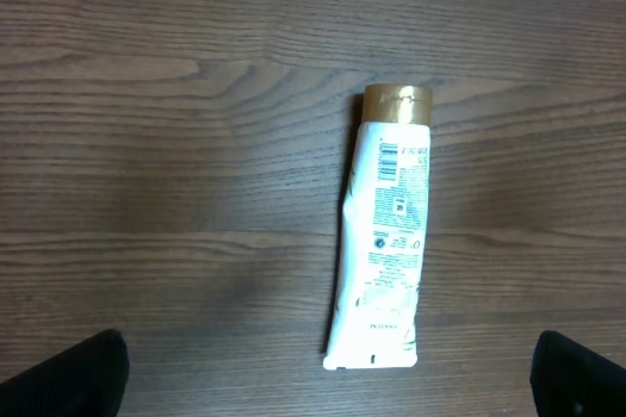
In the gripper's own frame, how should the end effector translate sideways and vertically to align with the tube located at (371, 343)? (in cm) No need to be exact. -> 4 centimeters to the right, 14 centimeters down
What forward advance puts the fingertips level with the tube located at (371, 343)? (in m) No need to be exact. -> about 0.14 meters
